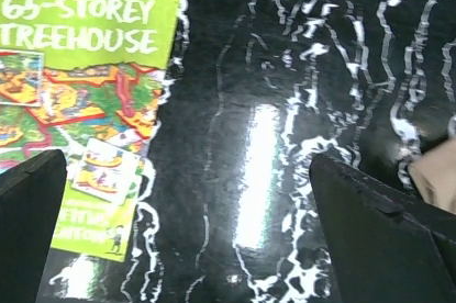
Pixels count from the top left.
Q: The gripper tips — how far from the green picture book at 66,119? Report lengths in inches. Round it.
A: Roughly 7 inches.
